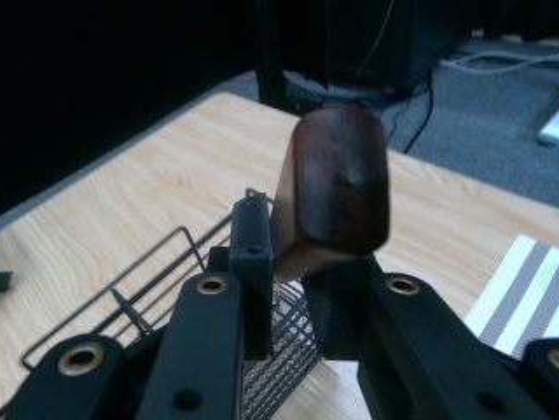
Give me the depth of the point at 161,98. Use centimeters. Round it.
Roughly 101 cm.
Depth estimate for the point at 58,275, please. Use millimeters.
Roughly 414 mm.
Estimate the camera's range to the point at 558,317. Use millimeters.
Roughly 317 mm.
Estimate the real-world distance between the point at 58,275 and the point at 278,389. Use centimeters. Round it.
Roughly 29 cm.
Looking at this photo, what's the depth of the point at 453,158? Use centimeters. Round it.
Roughly 137 cm.
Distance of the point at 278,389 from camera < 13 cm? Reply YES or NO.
NO.
